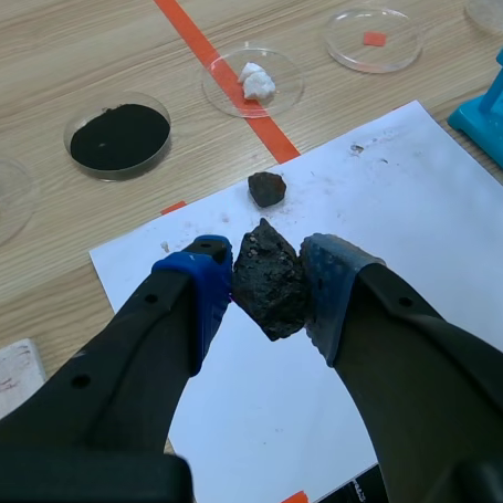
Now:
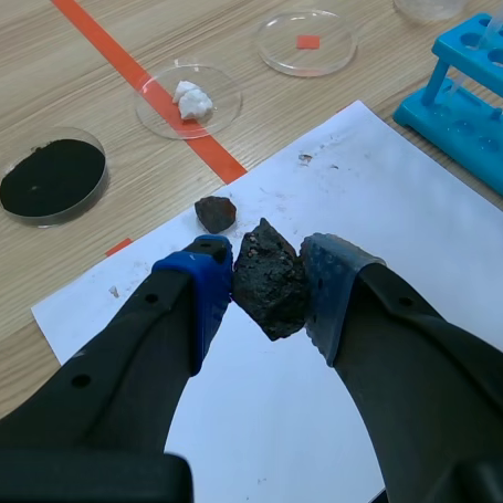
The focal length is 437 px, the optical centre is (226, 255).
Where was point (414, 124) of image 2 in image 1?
[467, 129]
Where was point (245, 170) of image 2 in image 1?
[299, 153]
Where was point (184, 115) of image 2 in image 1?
[247, 95]
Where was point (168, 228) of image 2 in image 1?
[221, 196]
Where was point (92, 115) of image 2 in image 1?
[161, 85]
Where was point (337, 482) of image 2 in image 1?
[348, 442]
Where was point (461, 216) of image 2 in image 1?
[500, 221]
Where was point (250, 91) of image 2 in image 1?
[312, 79]
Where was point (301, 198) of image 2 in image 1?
[348, 185]
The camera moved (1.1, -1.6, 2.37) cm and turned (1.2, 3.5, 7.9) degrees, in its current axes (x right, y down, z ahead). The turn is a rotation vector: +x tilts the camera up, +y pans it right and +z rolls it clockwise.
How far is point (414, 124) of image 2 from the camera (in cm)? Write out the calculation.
Match in image 1: (467, 129)
Lens distortion: small
With the camera's turn undone = (467, 129) rotated by (-1.2, -3.5, -7.9) degrees = (414, 113)
Shift in y = 113 - 124 = -11 px
Pixels from centre = 113 - 255 = -142 px
Depth = (focal length · move down - pixels from centre · move ahead) / shift = (437 · (-1.6) - (-142) · 2.37) / (-11) = (-699.2 - (-336.54)) / (-11) = -362.66 / (-11) = 33.0 cm
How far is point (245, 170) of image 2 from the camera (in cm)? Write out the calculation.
Match in image 1: (299, 153)
Lens distortion: small
With the camera's turn undone = (299, 153) rotated by (-1.2, -3.5, -7.9) degrees = (258, 156)
Shift in y = 156 - 170 = -14 px
Pixels from centre = 156 - 255 = -99 px
Depth = (focal length · move down - pixels from centre · move ahead) / shift = (437 · (-1.6) - (-99) · 2.37) / (-14) = (-699.2 - (-234.63)) / (-14) = -464.57 / (-14) = 33.2 cm
